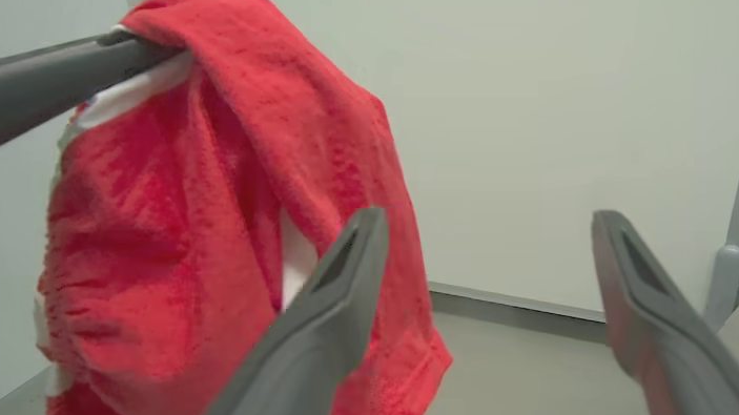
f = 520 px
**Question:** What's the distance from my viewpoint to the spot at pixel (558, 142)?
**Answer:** The depth is 0.743 m.

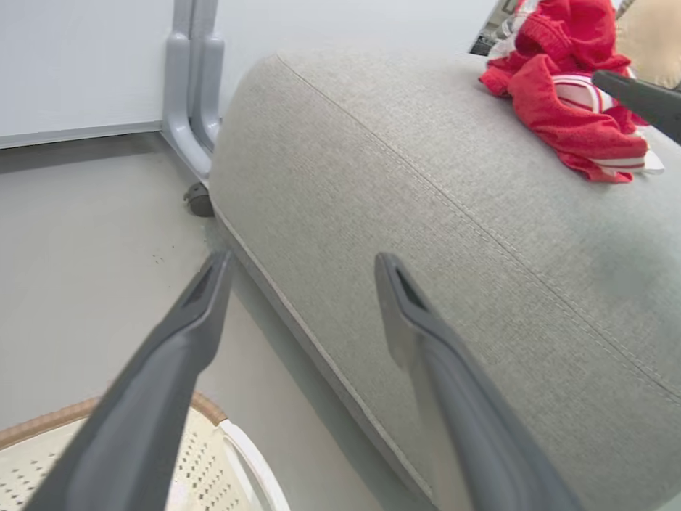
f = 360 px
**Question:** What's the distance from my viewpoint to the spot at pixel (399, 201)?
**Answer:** The depth is 0.297 m.

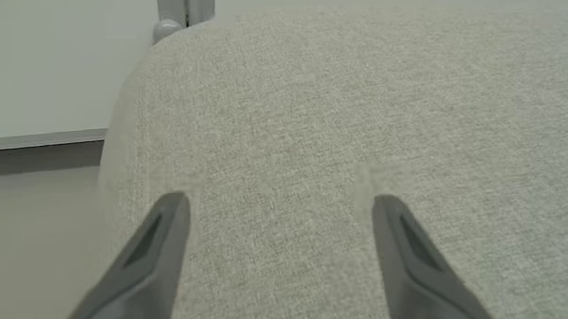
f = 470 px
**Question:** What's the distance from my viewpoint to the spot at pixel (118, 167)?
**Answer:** The depth is 0.243 m.

